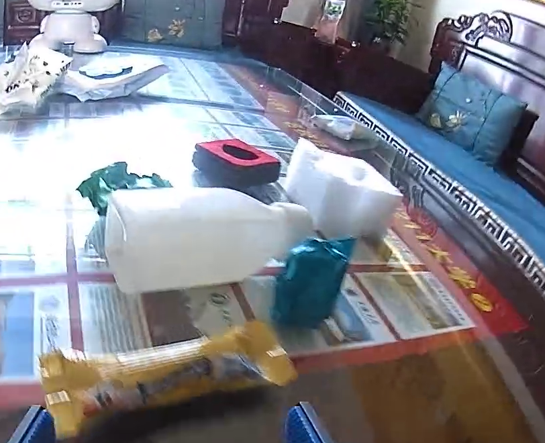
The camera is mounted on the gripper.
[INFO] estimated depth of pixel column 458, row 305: 34.4 cm.
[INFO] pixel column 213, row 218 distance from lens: 24.0 cm.
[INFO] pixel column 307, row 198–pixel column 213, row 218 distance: 15.5 cm.
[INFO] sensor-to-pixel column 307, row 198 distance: 37.8 cm.
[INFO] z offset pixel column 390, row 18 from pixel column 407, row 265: 162.9 cm.
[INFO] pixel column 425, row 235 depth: 45.1 cm.
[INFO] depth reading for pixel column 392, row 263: 36.7 cm.
